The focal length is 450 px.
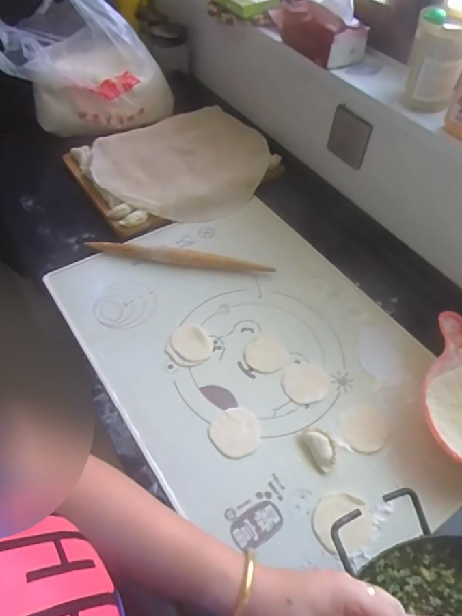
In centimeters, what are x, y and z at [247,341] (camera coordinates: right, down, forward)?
(2.6, 5.1, 69.1)

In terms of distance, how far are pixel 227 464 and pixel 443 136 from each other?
58.3cm

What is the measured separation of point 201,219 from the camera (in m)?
0.863

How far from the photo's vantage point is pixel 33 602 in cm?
21.5

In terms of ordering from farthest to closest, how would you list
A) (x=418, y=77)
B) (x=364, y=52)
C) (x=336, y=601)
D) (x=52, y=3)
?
(x=52, y=3) → (x=364, y=52) → (x=418, y=77) → (x=336, y=601)

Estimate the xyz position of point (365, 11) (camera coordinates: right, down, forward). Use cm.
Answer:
(21.6, -47.7, 72.2)

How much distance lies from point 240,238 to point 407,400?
404 millimetres

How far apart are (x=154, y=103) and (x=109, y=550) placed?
2.727 ft

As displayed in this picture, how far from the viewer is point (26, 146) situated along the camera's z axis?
1004mm

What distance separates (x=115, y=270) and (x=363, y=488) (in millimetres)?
512

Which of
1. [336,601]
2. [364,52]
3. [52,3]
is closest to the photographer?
[336,601]

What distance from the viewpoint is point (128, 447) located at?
0.590m

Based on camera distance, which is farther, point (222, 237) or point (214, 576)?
point (222, 237)

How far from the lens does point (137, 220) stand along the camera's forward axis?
0.831 metres

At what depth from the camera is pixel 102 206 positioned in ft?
2.740

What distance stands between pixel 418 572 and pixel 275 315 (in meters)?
0.389

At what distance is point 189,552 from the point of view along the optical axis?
12.51 inches

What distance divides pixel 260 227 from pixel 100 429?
45.9cm

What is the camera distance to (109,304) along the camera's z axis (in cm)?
72.6

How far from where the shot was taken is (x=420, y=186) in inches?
30.25

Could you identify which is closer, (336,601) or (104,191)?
(336,601)

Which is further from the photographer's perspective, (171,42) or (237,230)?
(171,42)

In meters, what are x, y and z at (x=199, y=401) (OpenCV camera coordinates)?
(-0.043, 0.131, 0.627)
